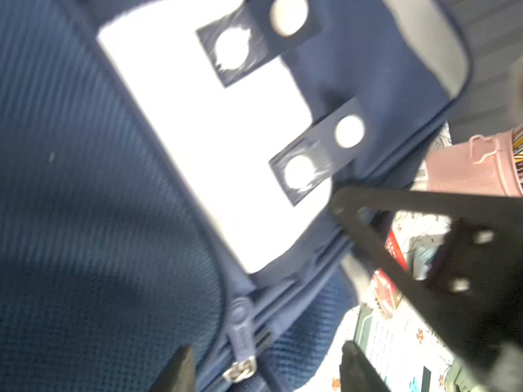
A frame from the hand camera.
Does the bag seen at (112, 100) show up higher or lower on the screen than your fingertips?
higher
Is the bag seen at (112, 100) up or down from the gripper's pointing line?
up
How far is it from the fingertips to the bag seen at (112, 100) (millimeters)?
91
